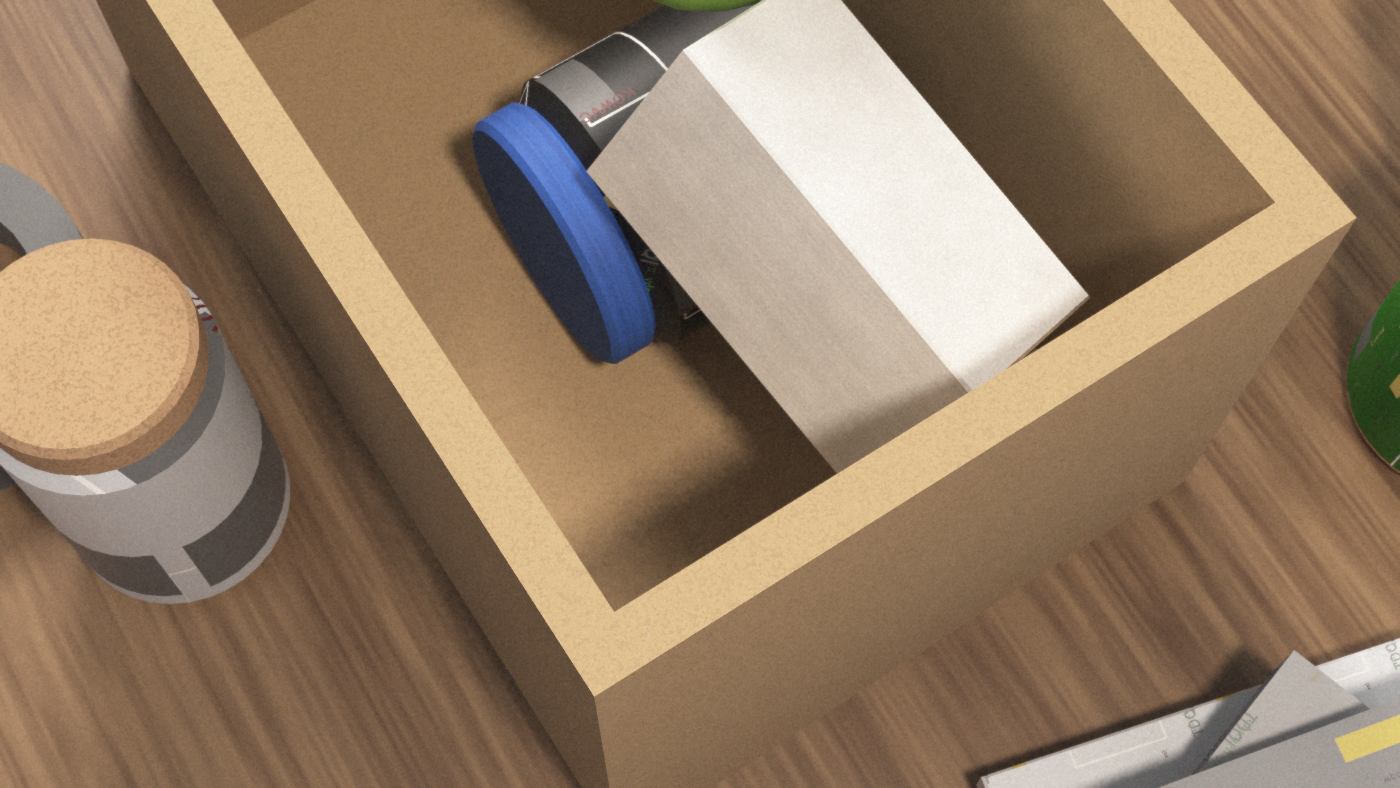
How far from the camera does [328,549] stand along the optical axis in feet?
1.98

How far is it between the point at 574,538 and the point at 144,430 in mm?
150

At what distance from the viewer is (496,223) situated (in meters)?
0.64

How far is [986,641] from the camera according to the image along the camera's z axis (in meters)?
0.59

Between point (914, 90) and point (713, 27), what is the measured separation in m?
0.08

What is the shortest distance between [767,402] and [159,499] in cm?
18.8

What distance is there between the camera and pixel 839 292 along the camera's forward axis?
49.1cm

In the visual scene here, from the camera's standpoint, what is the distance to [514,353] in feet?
2.05

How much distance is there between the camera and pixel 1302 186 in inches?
18.11

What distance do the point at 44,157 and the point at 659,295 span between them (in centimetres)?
22.0

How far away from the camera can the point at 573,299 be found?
588 millimetres

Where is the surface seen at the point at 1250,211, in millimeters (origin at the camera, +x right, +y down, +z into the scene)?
(126, -42, 470)

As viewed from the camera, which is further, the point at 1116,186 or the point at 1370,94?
the point at 1370,94

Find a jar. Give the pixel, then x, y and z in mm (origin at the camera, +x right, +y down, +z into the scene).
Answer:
(134,423), at (-135, 7, 491)

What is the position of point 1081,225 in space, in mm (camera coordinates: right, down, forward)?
(103, -45, 553)

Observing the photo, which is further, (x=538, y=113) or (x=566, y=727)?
(x=538, y=113)

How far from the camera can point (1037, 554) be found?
57.3 centimetres

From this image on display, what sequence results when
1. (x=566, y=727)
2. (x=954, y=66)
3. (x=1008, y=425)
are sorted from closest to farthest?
1. (x=1008, y=425)
2. (x=566, y=727)
3. (x=954, y=66)
